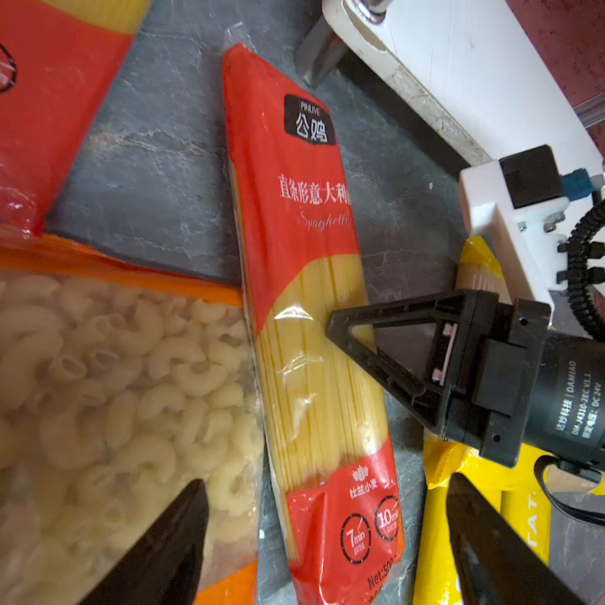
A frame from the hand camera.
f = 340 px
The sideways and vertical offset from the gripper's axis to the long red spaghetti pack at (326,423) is 0.1 cm to the right and 4.9 cm down.
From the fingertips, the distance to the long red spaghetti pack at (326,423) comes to 9.0 cm.
